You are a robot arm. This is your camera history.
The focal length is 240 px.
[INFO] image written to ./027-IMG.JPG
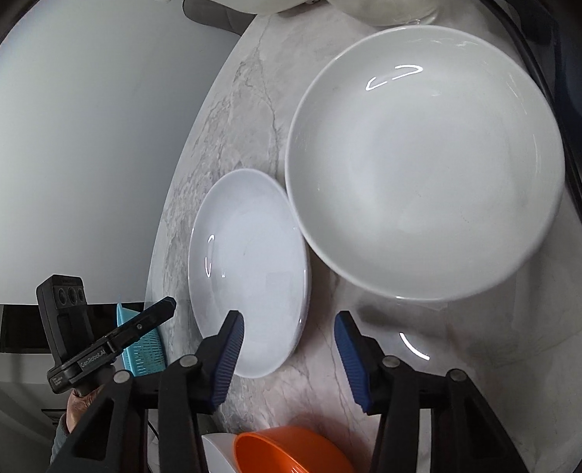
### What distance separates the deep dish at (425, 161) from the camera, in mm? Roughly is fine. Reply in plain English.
Approximately 118 millimetres.

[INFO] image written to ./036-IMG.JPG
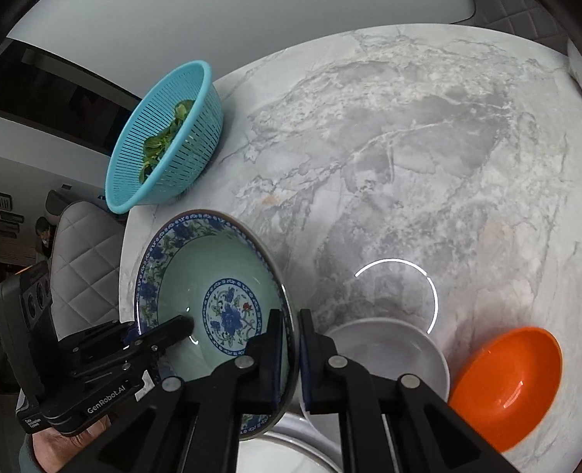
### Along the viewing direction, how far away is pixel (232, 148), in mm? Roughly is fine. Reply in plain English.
I'd say 300 millimetres.

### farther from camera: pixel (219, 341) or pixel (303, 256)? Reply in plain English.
It's pixel (303, 256).

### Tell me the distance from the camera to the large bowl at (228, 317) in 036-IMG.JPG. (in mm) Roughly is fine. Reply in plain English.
It's about 159 millimetres away.

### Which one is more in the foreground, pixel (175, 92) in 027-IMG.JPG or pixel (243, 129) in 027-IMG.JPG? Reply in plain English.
Looks like pixel (243, 129) in 027-IMG.JPG.

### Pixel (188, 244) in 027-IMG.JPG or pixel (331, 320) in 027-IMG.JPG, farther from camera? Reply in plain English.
Pixel (188, 244) in 027-IMG.JPG is deeper.

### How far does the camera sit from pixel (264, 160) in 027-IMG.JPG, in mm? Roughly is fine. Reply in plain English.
I'd estimate 222 millimetres.

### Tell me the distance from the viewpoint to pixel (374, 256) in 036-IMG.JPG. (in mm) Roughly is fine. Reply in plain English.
It's 196 millimetres away.

